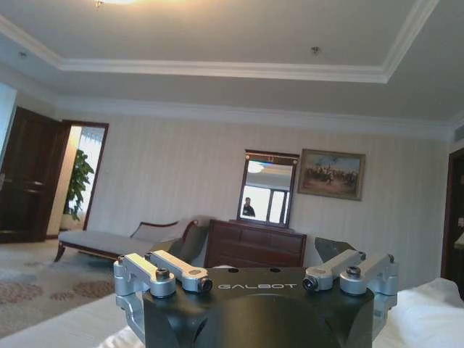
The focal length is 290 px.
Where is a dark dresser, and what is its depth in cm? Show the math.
Position in the image: (254, 247)
Endpoints: (207, 243), (304, 245)
Span in pixels = √((304 − 207)² + (245 − 243)²) = 97 px
Actual span ≈ 113.2 cm
Distance from the camera = focal length × actual span ÷ span in pixels = 290 × 113.2 ÷ 97 = 338.4 cm
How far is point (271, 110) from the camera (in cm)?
393.7
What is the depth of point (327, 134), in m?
3.765
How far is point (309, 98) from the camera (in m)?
3.397
